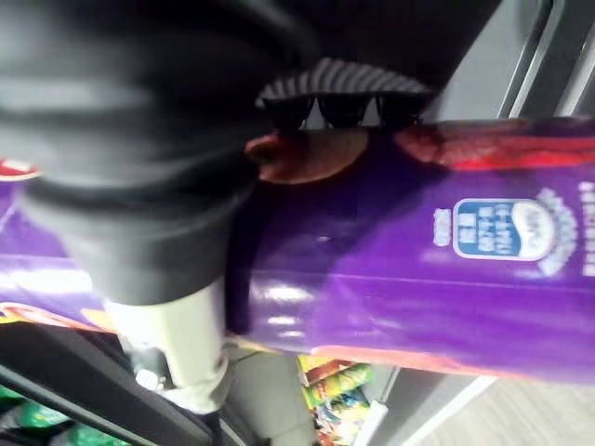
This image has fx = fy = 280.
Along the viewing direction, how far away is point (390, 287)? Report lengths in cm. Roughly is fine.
Point (390, 287) sits about 7 centimetres away.
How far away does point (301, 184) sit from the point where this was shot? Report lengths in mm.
Looks like 77 millimetres.
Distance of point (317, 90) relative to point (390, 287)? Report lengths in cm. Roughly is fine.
About 5 centimetres, straight-line.
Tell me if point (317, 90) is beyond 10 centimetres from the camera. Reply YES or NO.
NO
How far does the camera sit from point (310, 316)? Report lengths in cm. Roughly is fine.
8 centimetres or so.
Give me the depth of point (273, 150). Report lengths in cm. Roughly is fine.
9 centimetres.
